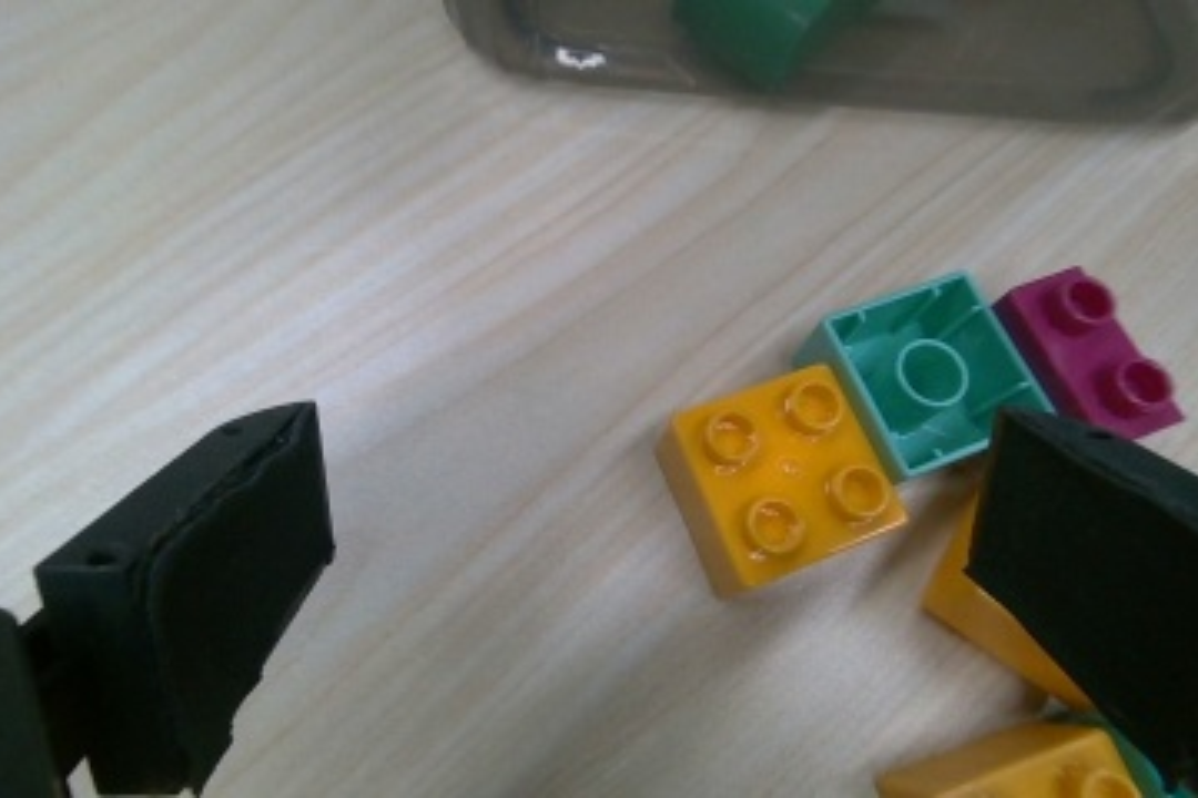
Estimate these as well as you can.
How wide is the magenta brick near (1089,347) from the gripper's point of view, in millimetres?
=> 17 mm
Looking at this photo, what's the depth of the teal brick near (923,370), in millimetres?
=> 133 mm
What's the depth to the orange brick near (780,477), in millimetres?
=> 123 mm
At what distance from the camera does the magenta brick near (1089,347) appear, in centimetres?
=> 12.5 cm
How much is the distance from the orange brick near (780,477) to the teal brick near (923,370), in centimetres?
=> 3.6 cm
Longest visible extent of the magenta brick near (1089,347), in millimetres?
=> 32 mm
